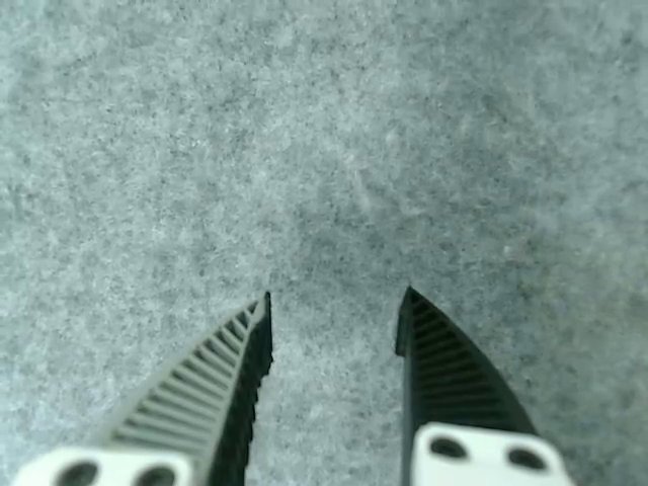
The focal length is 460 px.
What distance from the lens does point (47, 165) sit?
0.144 m

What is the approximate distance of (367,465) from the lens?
14.4 cm

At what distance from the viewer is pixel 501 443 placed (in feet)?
0.235

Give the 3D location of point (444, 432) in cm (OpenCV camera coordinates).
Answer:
(2.0, 3.0, 7.3)

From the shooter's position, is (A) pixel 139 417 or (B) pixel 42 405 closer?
(A) pixel 139 417

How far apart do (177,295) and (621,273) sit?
135mm

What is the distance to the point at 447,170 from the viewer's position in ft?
0.450

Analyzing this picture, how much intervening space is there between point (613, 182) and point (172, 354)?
143mm

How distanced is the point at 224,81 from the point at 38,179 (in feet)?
0.217

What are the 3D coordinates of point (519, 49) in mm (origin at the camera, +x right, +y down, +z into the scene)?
(58, -57, 134)

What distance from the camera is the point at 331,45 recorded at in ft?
0.451

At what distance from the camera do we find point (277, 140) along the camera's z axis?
0.457 ft

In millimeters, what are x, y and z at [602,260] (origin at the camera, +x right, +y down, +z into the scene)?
(83, 4, 136)

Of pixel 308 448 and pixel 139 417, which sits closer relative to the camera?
pixel 139 417

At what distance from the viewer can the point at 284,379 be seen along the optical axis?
14.3cm

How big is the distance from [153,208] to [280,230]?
0.041 metres

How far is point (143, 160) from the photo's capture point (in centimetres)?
14.2

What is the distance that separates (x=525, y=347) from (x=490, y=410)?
66mm

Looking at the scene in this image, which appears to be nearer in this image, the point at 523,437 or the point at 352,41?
the point at 523,437

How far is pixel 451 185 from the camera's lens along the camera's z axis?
0.450ft
